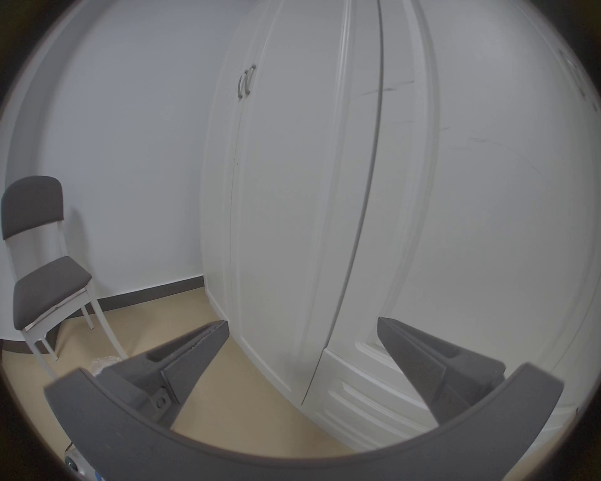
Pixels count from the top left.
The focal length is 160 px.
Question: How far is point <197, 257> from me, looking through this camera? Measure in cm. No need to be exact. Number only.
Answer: 98

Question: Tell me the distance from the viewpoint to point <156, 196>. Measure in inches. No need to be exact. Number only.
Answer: 27

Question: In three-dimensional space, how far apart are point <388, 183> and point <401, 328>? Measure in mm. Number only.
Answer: 166

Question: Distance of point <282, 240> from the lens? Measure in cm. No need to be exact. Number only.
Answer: 32

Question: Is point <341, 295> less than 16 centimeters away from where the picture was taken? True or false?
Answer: false

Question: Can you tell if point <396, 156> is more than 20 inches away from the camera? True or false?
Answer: false

